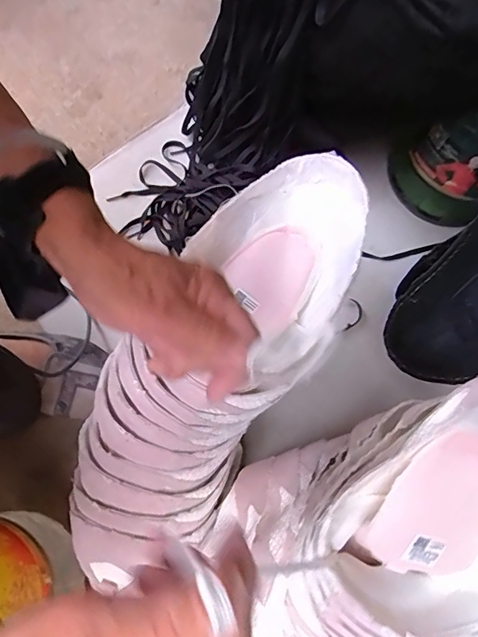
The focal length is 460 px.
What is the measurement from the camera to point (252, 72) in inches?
19.03

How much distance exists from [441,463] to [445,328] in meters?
0.177

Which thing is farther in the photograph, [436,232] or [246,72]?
[436,232]

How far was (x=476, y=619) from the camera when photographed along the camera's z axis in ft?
1.036

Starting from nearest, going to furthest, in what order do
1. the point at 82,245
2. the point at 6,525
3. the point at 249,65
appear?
the point at 82,245, the point at 6,525, the point at 249,65

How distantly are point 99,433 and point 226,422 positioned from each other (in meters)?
0.127

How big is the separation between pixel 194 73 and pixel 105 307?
509 mm

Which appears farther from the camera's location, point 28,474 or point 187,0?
point 187,0

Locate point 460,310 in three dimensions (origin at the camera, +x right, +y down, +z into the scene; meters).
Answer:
(0.211, -0.007, 0.436)

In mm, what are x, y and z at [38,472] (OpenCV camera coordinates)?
(-230, 176, 525)

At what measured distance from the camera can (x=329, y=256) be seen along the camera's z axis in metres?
0.397

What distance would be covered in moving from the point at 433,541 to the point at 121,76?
2.362ft

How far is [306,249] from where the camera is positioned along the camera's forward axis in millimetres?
407

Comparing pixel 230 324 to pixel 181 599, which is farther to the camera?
pixel 230 324

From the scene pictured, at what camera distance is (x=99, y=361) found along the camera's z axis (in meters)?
0.530

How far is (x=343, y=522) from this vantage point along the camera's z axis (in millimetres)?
329

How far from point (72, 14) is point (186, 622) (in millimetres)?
869

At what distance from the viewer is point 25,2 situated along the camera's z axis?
0.752 meters

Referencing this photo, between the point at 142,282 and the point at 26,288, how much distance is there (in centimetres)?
9.3

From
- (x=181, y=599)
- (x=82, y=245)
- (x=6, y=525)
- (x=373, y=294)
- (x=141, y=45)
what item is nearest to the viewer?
(x=181, y=599)

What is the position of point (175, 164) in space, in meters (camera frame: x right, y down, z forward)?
(-0.089, -0.216, 0.640)

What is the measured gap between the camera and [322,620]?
346 mm

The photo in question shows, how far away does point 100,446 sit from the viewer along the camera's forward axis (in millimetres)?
420
